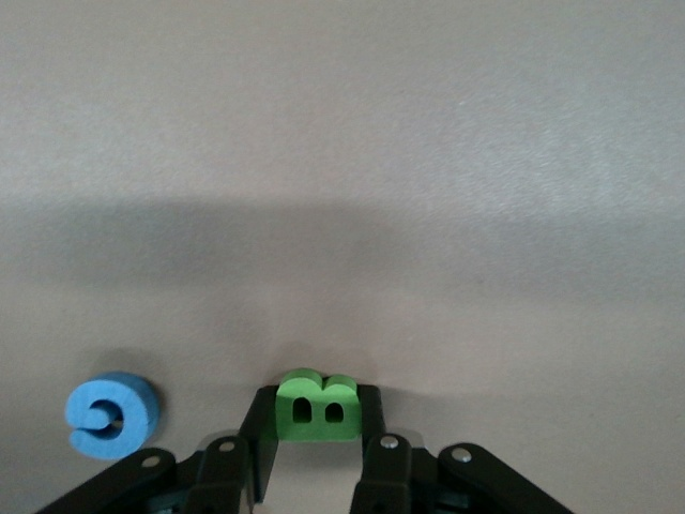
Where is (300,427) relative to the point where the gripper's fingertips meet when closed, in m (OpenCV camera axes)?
(-0.005, 0.001, -0.016)

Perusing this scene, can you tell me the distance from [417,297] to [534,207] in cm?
5.2

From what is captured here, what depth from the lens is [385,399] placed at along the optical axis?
0.157 meters

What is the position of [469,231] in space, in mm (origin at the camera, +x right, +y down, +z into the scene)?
(44, -10, 148)

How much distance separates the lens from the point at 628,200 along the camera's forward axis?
145 millimetres

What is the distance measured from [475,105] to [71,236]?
0.504 ft

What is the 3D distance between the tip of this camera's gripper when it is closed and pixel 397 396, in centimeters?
3.2

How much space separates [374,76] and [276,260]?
7.3 cm

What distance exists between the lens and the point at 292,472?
16.2 centimetres

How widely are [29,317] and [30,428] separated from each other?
0.046m

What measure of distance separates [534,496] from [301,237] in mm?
102

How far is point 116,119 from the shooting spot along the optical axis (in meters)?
0.147

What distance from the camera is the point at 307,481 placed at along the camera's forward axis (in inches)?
6.38

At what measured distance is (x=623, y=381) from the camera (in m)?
0.153

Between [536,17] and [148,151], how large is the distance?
14.2 centimetres

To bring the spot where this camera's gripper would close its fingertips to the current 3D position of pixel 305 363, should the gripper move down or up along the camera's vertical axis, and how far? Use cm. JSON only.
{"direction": "up", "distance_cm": 2.0}

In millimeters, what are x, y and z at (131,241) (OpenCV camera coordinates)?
(-79, -6, 152)

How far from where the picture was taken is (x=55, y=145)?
148 mm

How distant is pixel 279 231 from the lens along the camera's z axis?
0.491 feet

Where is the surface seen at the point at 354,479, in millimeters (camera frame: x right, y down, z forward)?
(4, 86, 161)

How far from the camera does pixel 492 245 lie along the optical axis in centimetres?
14.8

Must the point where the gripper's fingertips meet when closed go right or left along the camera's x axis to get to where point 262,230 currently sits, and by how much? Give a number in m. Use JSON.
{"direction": "left", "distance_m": 0.019}
